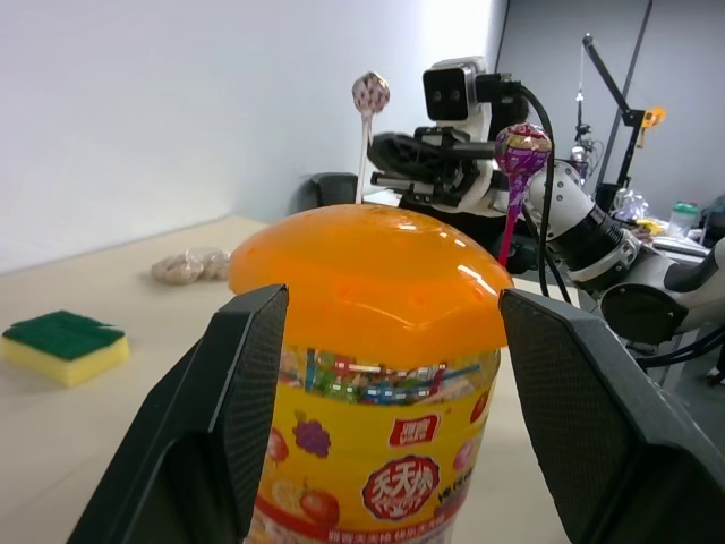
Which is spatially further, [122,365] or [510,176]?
[122,365]

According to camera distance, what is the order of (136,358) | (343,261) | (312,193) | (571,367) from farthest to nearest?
(312,193) > (136,358) > (343,261) > (571,367)

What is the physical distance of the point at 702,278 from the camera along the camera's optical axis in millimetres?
345

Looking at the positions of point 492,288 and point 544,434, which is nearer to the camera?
point 544,434

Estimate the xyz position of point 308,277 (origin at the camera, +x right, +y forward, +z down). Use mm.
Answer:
(-21, 174, 2)

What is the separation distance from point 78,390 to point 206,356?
38.7 centimetres

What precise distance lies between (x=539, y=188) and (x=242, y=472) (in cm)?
34.9

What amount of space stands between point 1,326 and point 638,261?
62.1 centimetres

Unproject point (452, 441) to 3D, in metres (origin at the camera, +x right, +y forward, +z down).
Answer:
(0.040, 0.196, 0.075)

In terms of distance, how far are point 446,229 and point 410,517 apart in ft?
0.448

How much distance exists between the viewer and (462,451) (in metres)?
0.205

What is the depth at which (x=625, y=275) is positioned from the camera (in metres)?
0.381

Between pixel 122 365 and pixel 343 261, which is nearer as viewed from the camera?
pixel 343 261

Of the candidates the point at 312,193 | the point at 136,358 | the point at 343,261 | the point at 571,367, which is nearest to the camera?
the point at 571,367

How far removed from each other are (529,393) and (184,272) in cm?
55.4

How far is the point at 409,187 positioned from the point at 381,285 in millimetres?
172

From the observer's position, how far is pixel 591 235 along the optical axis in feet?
1.229

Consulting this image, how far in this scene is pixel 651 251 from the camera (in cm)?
38.6

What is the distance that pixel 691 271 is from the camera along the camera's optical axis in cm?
35.7

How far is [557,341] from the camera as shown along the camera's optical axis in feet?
0.250

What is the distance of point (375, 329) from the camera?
6.52 inches

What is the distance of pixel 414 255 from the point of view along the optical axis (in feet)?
0.618

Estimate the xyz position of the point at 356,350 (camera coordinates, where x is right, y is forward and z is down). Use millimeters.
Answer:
(-2, 169, 30)
